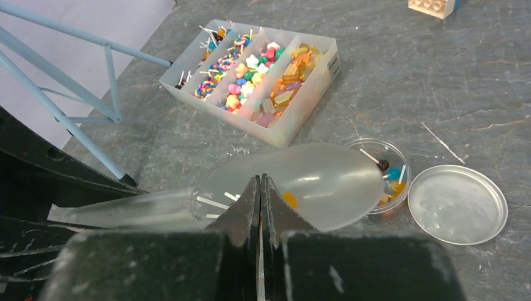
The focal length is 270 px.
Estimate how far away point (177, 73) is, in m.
0.530
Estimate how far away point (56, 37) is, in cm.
63.6
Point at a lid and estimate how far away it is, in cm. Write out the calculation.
Position in the image: (458, 203)
Edge pixels: (445, 242), (470, 168)
Size in the image = √((470 − 445)² + (242 − 168)²) = 78 px
Real size ≈ 8.4 cm
Depth = focal length × real size ÷ size in the image = 270 × 8.4 ÷ 78 = 29.1 cm
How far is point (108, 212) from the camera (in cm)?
18.4
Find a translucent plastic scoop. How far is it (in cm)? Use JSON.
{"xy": [327, 178], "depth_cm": 16.6}
